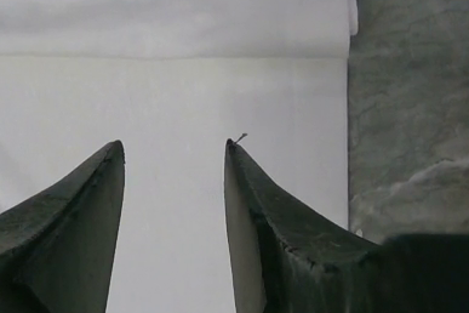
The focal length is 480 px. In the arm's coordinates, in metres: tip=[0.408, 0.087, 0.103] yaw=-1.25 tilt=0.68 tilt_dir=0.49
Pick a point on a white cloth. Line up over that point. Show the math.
White cloth: at (22, 13)
Where the gripper would land: (204, 95)
Error right in the picture ≈ -0.090 m
Error up in the picture ≈ 0.040 m
Picture right, in the arm's axes = (cos(yaw), sin(yaw)) = (cos(-1.25), sin(-1.25)) = (0.315, -0.949)
Picture up, in the arm's axes = (-sin(yaw), cos(yaw)) = (0.949, 0.315)
Move = error right × picture right + error up × picture up = -0.090 × (0.315, -0.949) + 0.040 × (0.949, 0.315) = (0.010, 0.098) m
Target = tip + move = (0.408, 0.087) + (0.010, 0.098) = (0.418, 0.185) m
Distance to move = √(0.010² + 0.098²) = 0.099 m
Lined up already (within 0.02 m)? 0.099 ≥ 0.02, so no
